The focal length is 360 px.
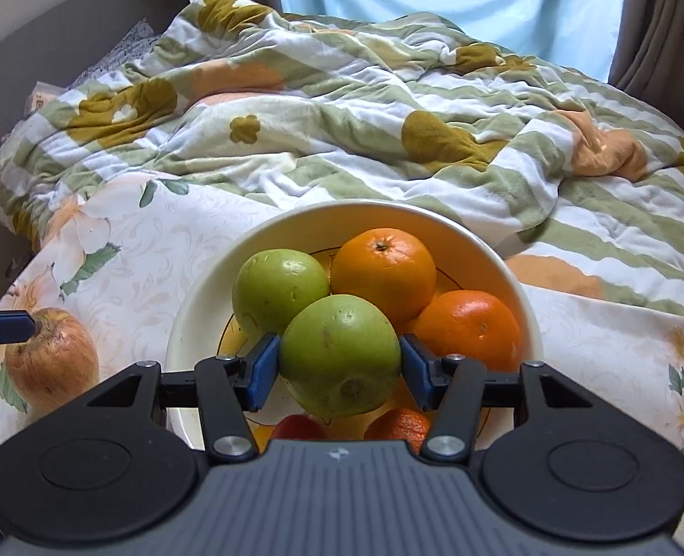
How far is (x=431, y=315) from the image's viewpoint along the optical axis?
172 millimetres

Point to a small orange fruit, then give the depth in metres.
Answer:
(398, 425), 0.145 metres

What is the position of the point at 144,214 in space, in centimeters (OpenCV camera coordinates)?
(-18.2, -5.6, 29.7)

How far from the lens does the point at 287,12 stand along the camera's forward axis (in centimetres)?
109.7

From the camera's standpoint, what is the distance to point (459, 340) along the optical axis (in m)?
0.159

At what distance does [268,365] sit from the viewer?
11.8 centimetres

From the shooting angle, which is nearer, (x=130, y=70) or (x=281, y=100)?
(x=281, y=100)

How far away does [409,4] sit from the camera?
1.038 meters

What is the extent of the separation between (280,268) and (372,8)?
4.552 ft

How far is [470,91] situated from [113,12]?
1.274 m

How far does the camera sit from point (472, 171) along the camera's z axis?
1.540 feet

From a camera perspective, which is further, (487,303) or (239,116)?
(239,116)

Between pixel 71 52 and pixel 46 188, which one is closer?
pixel 46 188

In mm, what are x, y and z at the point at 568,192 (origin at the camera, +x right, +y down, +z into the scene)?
(393, -141, 529)

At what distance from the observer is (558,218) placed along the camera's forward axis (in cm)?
49.9

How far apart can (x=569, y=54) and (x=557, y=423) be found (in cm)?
139.8

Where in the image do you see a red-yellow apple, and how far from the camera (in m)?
(53, 357), 0.161 m

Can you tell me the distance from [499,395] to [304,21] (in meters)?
1.261

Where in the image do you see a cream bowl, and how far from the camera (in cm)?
(196, 325), 19.8 cm

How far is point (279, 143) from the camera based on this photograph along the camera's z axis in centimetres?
62.0
